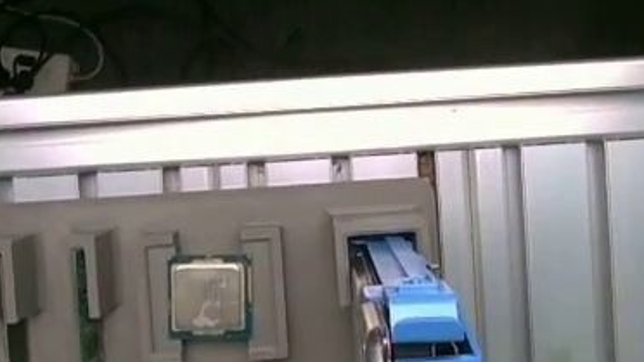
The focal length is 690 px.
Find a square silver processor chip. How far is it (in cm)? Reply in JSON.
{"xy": [208, 297], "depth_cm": 29.9}
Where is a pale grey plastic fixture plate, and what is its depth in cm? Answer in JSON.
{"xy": [122, 220], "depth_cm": 31.0}
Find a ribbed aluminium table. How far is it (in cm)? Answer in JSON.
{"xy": [641, 290], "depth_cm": 31.9}
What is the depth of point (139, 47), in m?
1.140
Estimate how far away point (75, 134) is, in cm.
32.0
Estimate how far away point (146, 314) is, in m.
0.301
